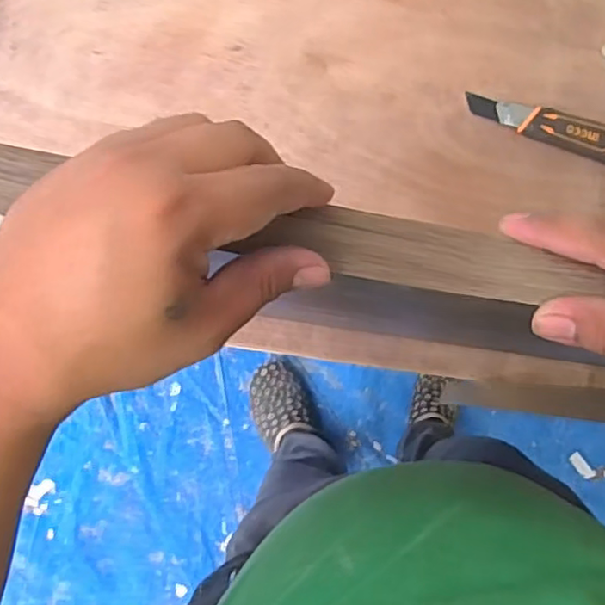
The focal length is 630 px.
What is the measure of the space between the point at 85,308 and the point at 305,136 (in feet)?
1.69

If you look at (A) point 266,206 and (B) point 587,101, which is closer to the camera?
(A) point 266,206

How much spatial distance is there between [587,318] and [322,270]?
0.11 metres

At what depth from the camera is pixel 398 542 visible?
287mm

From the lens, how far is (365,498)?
347 millimetres

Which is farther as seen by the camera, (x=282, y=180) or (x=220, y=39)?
(x=220, y=39)

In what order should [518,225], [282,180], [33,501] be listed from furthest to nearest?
[33,501]
[518,225]
[282,180]

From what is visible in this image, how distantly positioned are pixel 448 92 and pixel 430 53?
1.92 inches

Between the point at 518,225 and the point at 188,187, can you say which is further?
the point at 518,225

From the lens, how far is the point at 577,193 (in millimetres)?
673

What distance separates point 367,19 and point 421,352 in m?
0.37

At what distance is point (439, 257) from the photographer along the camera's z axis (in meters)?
0.27

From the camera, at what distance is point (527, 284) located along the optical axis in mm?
265

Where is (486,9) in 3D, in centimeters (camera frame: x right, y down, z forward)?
(21.3, -33.8, 69.2)

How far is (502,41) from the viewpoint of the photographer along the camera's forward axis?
27.19 inches

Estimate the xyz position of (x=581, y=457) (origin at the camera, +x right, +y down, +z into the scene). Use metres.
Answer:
(0.597, 0.329, 1.303)

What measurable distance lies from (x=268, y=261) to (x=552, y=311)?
118 mm

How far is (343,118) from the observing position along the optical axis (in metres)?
0.68

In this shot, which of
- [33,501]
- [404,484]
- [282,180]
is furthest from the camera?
[33,501]

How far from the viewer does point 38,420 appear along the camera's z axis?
223 mm

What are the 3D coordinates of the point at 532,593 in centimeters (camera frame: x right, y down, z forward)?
(8.7, 11.0, 23.5)

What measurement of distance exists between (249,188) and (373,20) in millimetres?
534

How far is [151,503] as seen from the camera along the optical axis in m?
1.26
